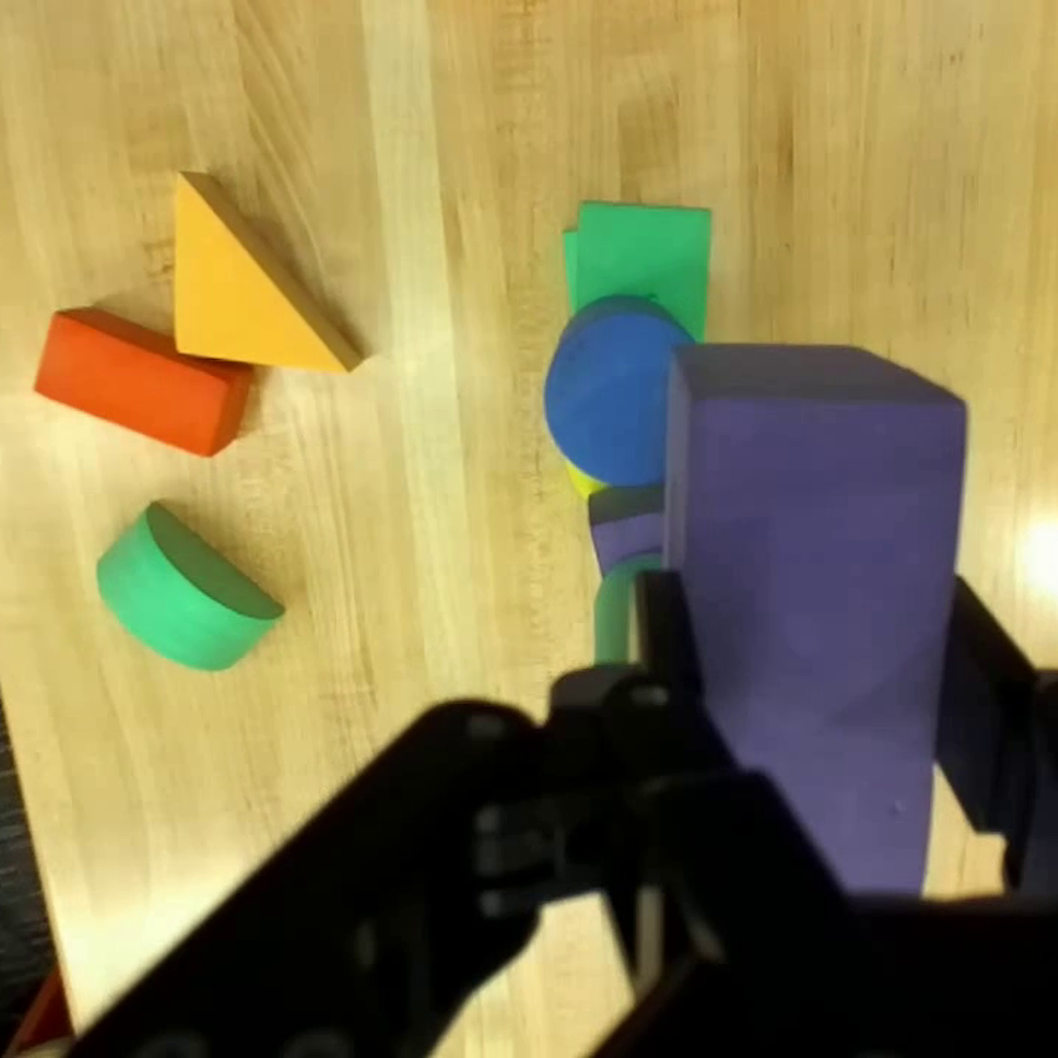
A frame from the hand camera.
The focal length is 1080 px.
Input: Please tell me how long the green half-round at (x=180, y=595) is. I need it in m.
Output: 0.076
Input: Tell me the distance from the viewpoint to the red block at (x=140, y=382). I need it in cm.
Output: 45.2
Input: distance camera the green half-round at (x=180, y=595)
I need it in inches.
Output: 18.8
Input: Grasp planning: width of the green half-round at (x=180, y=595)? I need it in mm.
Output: 53
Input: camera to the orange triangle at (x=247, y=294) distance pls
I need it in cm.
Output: 44.8
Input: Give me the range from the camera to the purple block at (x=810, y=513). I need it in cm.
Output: 15.2
